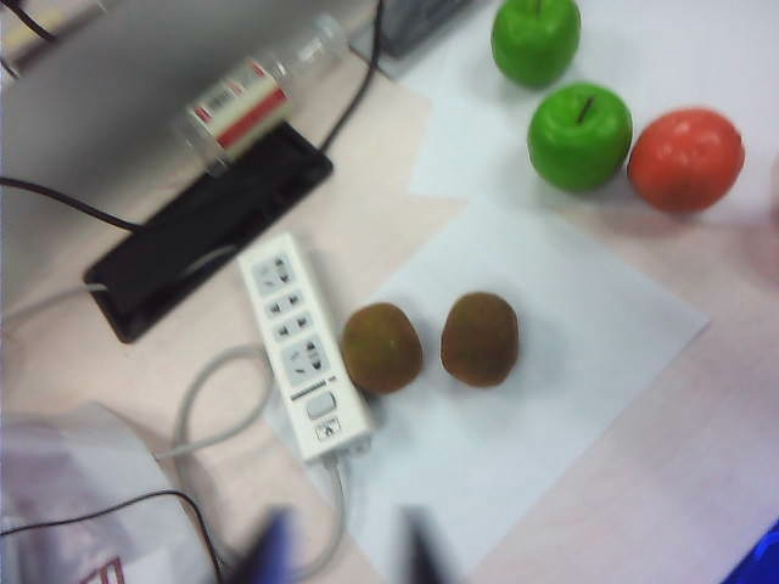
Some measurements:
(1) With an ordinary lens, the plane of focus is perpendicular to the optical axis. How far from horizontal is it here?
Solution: 29°
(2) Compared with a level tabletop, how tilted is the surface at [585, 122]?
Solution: 4°
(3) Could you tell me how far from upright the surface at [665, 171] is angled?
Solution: 35°
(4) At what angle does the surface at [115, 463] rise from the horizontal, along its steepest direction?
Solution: 18°
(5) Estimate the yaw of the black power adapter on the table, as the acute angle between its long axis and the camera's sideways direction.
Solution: 40°
